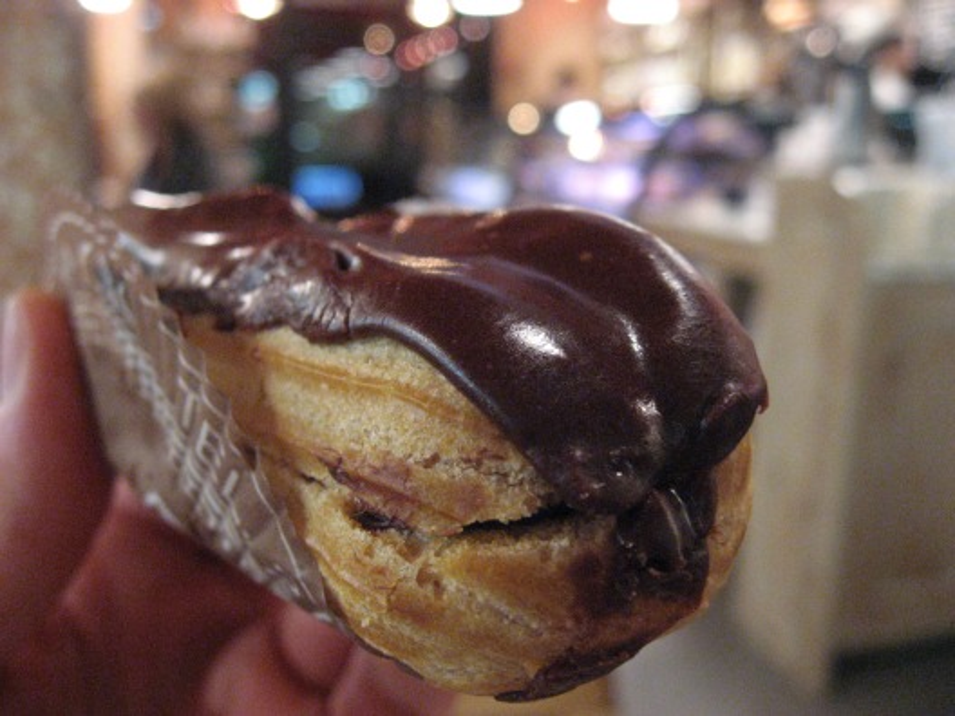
Query: Planning a pinch grasp: is the eclair narrower than the 4.6 in finger gap?
Result: Yes.
Query: What's the z-distance of the wax paper wrapper from the camera? No need to be exact.
Result: About 6 in.
